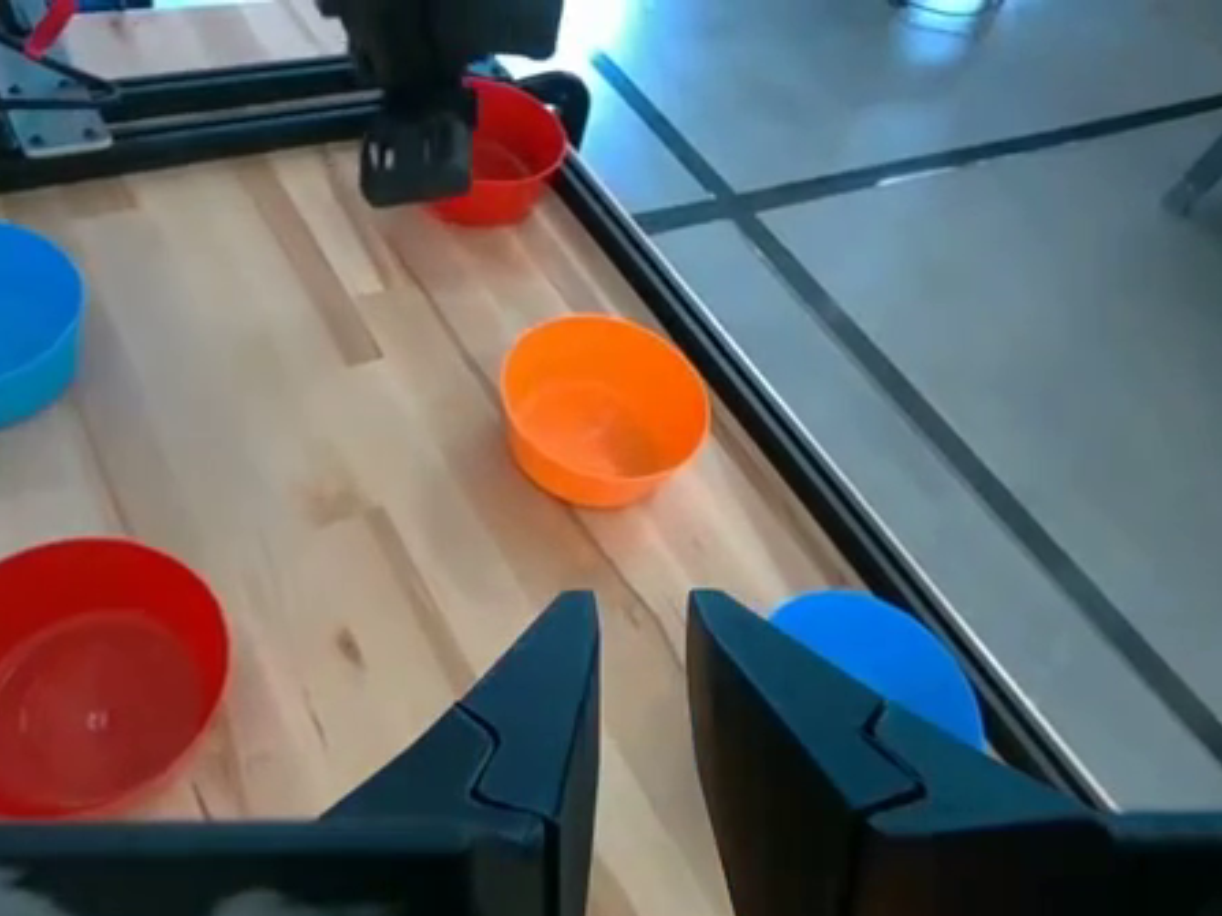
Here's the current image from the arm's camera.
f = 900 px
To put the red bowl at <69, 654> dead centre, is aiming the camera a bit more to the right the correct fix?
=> No.
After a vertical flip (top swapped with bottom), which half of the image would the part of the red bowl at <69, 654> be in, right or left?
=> Left.
